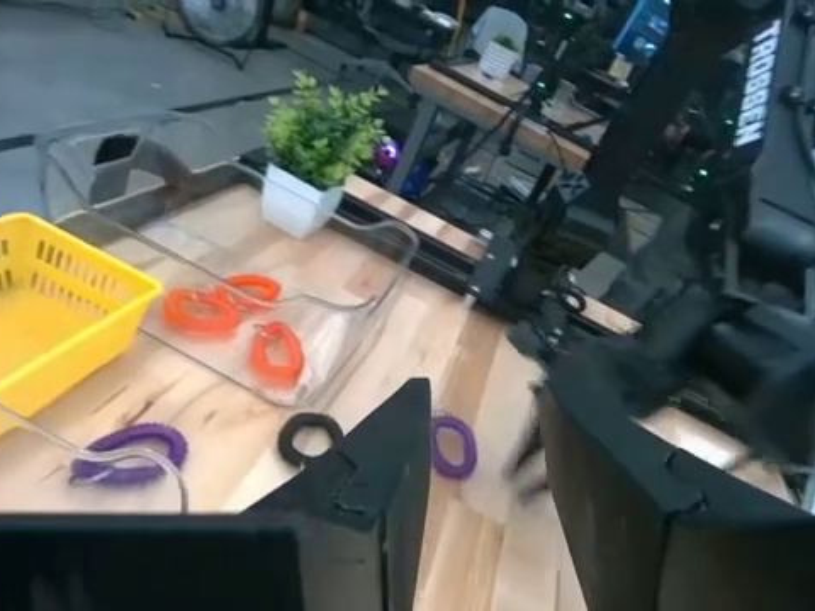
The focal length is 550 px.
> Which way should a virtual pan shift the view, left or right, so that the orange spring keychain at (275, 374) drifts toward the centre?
Left
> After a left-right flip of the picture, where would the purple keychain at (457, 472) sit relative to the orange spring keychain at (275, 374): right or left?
Left
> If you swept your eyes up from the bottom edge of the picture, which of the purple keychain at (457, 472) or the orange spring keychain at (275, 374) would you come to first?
The purple keychain
